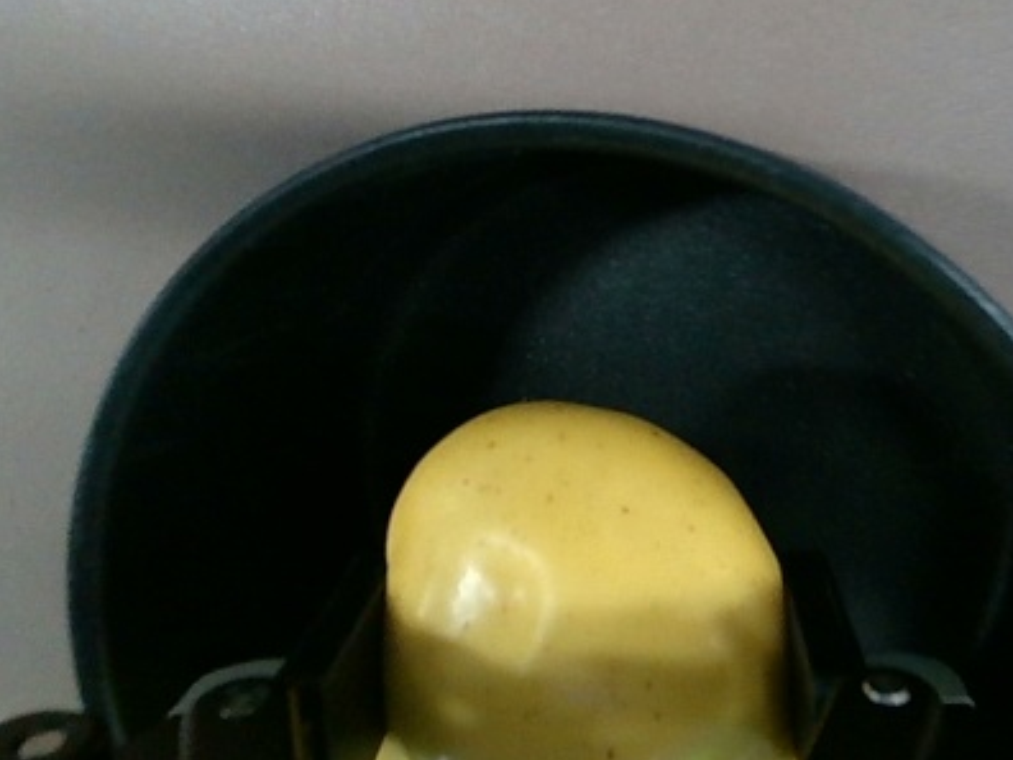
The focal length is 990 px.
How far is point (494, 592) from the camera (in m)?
0.133
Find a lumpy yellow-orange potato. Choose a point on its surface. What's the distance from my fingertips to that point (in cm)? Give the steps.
Where the fingertips would meet: pixel (591, 597), depth ≈ 16.4 cm
Lumpy yellow-orange potato: pixel (584, 666), depth ≈ 13.0 cm
Forward = object depth - fingertip depth = 13.0 - 16.4 = -3.4 cm
Right of the fingertips ≈ 0.1 cm
Down from the fingertips ≈ -0.3 cm
Distance = sqrt(forward^2 + right^2 + down^2) = sqrt((-3.4)^2 + 0.1^2 + (-0.3)^2) = 3.4 cm
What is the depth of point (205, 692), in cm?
11.5
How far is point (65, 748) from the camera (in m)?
0.103
